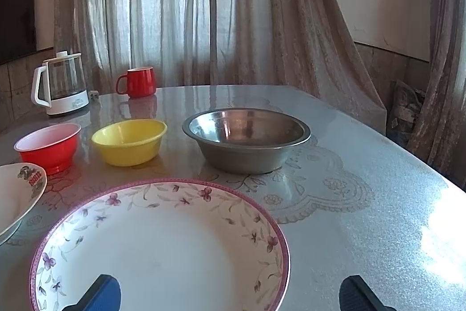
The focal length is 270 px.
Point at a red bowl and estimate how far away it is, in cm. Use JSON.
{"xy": [51, 147], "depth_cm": 31.7}
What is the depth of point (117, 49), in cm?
159.8
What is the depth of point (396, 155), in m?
0.446
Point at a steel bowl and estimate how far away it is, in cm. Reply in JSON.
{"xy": [226, 147], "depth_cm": 30.4}
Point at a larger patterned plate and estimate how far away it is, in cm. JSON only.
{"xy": [199, 260], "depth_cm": 22.3}
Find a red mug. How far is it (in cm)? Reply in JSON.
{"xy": [140, 79], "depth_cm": 72.0}
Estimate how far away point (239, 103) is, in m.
0.673
